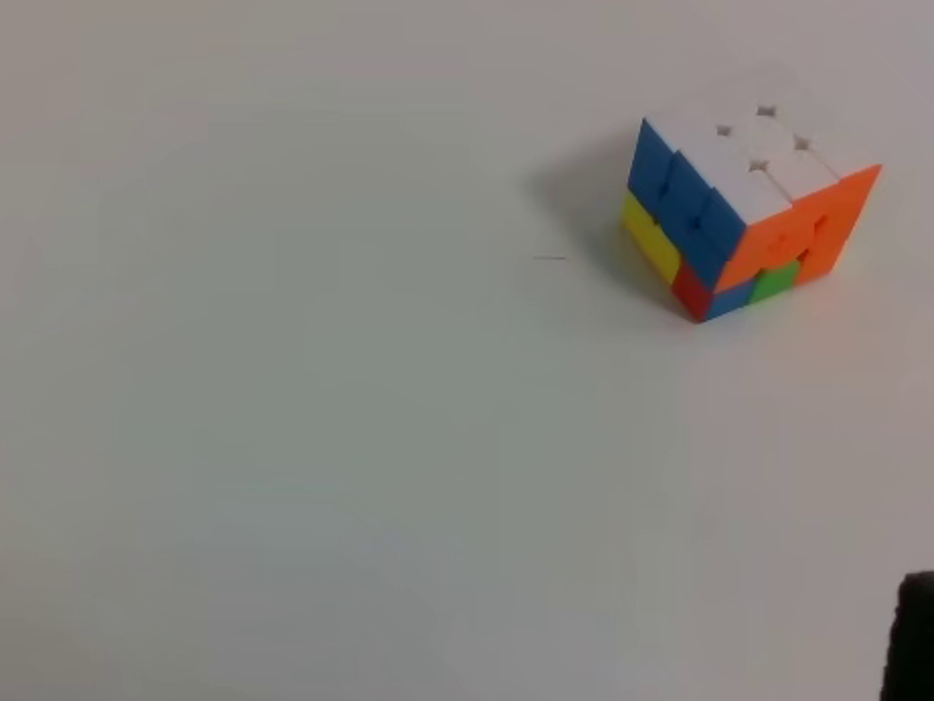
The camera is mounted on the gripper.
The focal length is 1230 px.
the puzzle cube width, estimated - 3.1 in
